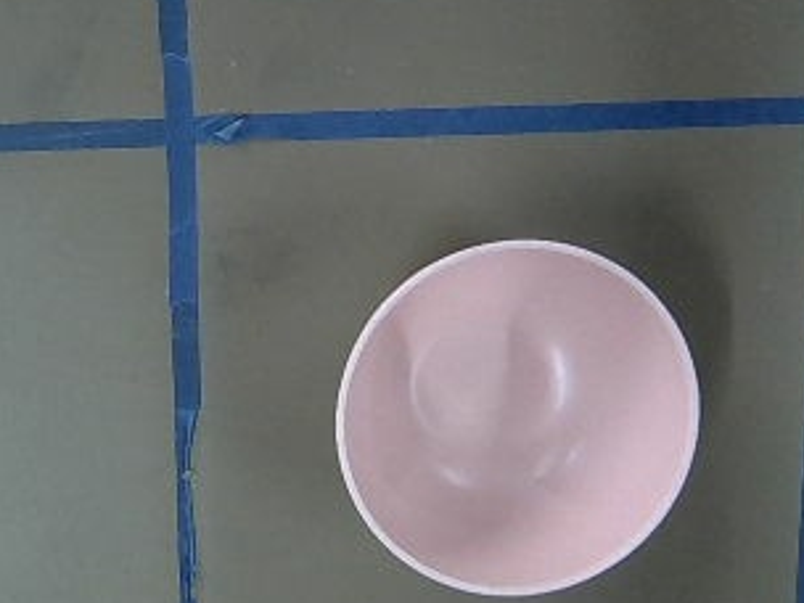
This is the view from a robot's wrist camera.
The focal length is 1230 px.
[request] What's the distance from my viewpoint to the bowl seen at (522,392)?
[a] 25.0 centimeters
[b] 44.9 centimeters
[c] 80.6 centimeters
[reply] [b] 44.9 centimeters
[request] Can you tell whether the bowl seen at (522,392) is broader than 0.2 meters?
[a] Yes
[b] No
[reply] [b] No
